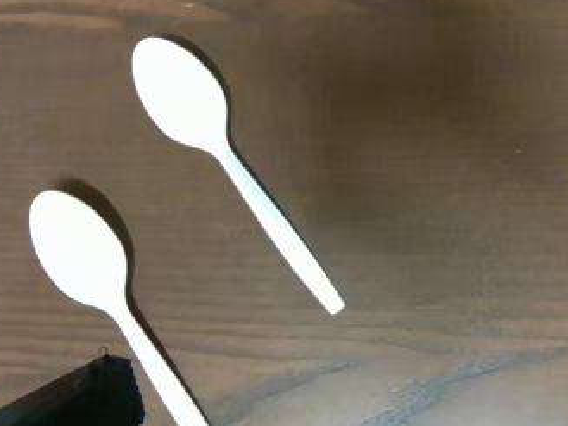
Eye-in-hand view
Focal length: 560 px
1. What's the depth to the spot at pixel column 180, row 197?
306 millimetres
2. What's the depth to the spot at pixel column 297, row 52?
301 millimetres
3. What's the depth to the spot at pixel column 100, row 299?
307 millimetres
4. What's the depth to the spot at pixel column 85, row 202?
316 millimetres
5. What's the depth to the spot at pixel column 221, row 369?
292 millimetres
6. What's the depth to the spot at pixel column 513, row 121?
272 millimetres
